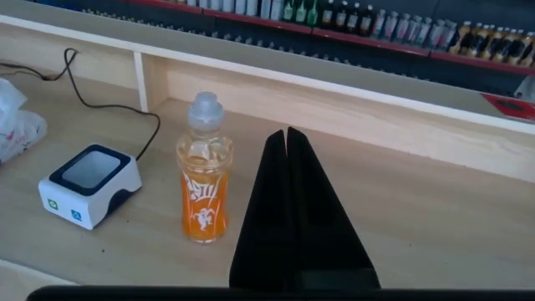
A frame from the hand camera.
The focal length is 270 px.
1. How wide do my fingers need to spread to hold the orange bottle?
5.7cm
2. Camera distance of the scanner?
38.8cm
